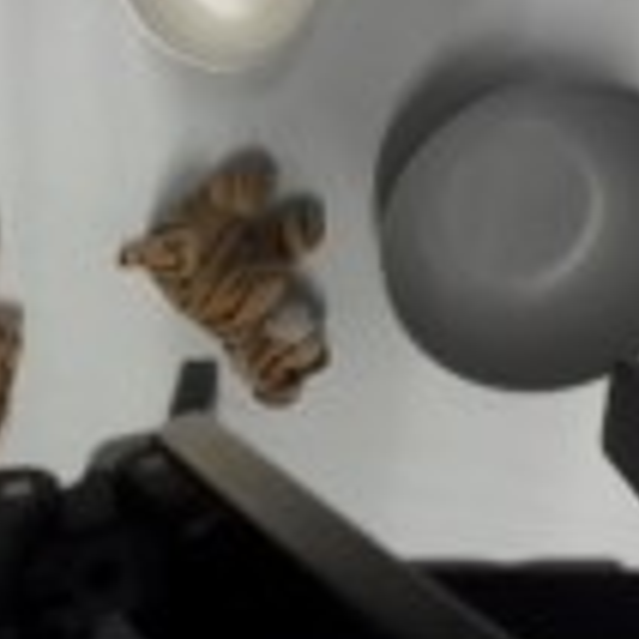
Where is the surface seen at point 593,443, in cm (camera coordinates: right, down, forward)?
(18.5, 8.3, 51.6)

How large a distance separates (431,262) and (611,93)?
0.135 meters

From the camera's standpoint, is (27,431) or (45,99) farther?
(27,431)

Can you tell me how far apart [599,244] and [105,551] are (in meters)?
0.409

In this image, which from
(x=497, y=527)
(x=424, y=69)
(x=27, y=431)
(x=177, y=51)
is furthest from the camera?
(x=497, y=527)

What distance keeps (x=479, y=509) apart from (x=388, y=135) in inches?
10.87

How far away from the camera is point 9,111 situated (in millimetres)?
405

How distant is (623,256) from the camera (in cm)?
44.2

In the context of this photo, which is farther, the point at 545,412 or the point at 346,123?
the point at 545,412

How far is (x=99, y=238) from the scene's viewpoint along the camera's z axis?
0.439m

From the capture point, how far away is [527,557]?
551 millimetres

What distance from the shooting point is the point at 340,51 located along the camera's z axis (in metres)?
0.402

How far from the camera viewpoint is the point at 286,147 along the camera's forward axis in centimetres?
42.2

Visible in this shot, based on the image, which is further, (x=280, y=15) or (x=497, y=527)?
(x=497, y=527)

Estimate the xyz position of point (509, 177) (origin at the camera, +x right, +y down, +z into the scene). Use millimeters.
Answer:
(111, -84, 434)

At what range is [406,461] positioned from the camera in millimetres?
516

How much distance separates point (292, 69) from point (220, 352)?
185 mm

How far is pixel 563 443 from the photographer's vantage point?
0.515 metres

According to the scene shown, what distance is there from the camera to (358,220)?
44.3 cm

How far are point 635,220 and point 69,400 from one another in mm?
372

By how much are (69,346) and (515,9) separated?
33.7cm

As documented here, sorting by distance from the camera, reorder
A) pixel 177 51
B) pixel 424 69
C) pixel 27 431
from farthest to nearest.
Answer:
pixel 27 431 → pixel 424 69 → pixel 177 51

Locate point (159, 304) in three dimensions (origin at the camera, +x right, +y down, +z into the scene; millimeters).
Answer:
(-102, -10, 459)
